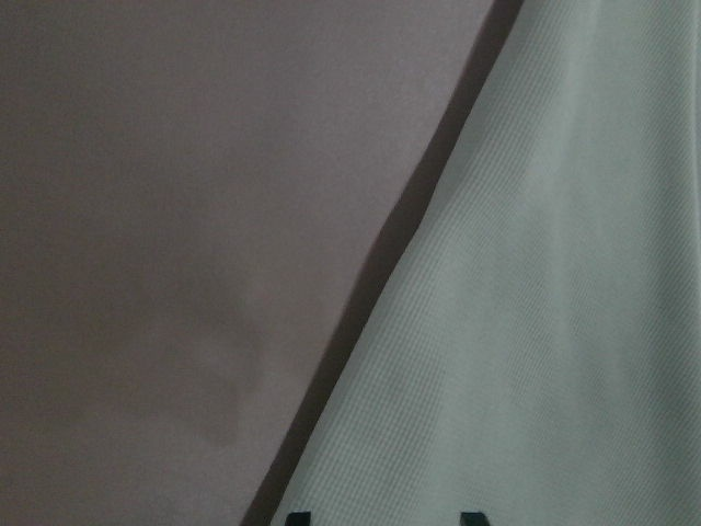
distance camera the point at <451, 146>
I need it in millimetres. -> Approx. 214 mm
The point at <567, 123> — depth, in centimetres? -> Approx. 23.3 cm
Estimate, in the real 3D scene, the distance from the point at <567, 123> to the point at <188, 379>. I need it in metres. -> Approx. 0.196 m
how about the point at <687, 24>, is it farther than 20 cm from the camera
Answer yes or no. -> Yes
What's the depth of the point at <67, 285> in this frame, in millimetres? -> Approx. 158 mm
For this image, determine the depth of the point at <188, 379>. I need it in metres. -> Approx. 0.175 m
